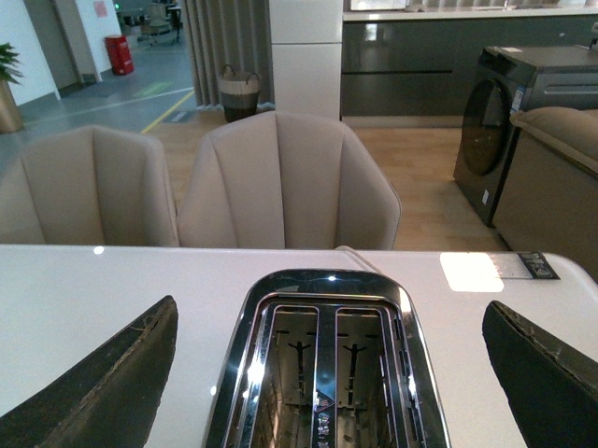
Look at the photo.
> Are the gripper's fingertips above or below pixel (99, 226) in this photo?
below
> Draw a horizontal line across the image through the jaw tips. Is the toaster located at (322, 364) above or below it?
below
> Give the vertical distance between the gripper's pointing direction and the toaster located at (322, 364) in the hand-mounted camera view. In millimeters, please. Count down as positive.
150
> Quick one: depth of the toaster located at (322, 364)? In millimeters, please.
269
